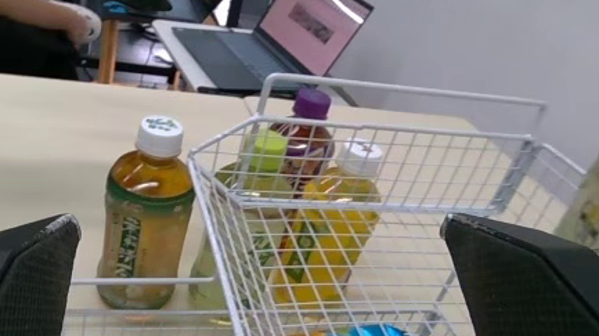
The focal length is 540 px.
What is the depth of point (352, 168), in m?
0.367
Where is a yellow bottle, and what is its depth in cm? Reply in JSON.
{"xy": [321, 250], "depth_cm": 37.9}
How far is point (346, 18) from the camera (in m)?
1.085
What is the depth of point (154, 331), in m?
0.392
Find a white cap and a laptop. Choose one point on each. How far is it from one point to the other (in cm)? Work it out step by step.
White cap: pixel (161, 133), depth ≈ 34.0 cm
Laptop: pixel (314, 18), depth ≈ 115.0 cm
Difference in the image plane ≈ 38.8 cm
Depth difference = 115.0 − 34.0 = 81.0 cm
Distance = √(difference in the image plane² + depth difference²) = √(38.8² + 81.0²) = 89.8 cm
